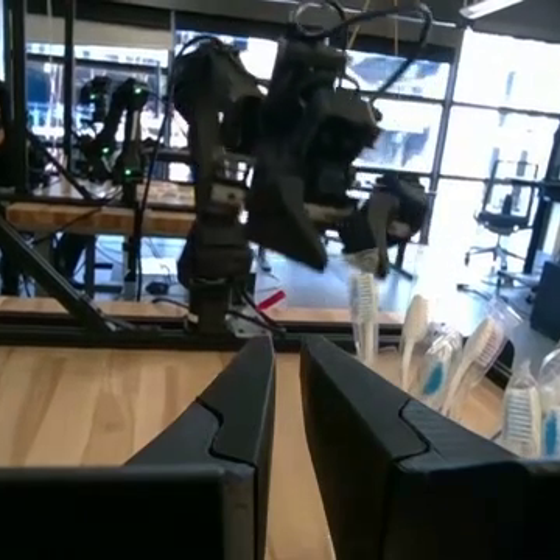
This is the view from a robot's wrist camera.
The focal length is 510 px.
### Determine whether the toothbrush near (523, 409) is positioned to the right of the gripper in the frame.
Yes

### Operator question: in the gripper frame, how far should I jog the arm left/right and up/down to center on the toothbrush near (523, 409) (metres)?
Right: 0.135 metres and down: 0.104 metres

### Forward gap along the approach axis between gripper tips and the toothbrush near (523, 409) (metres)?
0.128 metres

